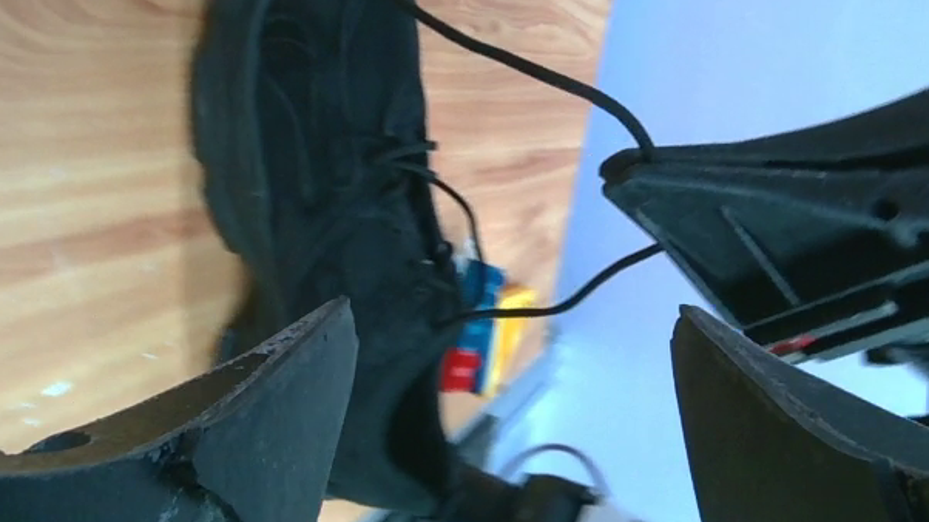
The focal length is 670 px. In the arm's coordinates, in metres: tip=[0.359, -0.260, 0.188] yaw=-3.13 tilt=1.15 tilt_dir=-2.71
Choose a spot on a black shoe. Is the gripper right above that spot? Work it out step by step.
Black shoe: at (312, 144)
Spot straight below the gripper: (24, 167)
Gap right in the picture ≈ 0.074 m
Gap up in the picture ≈ -0.008 m, ignoring height (the point only appears above the landing spot because of the viewpoint)
Picture right, in the arm's axes = (cos(yaw), sin(yaw)) = (cos(-3.13), sin(-3.13)) = (-1.000, -0.012)
Picture up, in the arm's axes = (-sin(yaw), cos(yaw)) = (0.012, -1.000)
Move = gap right × picture right + gap up × picture up = 0.074 × (-1.000, -0.012) + (-0.008) × (0.012, -1.000) = (-0.074, 0.007) m
Goal = tip + move = (0.359, -0.260) + (-0.074, 0.007) = (0.285, -0.253) m
Length of the move = √((-0.074)² + 0.007²) = 0.074 m
Lined up (within 0.02 m)? 0.074 ≥ 0.02, so no
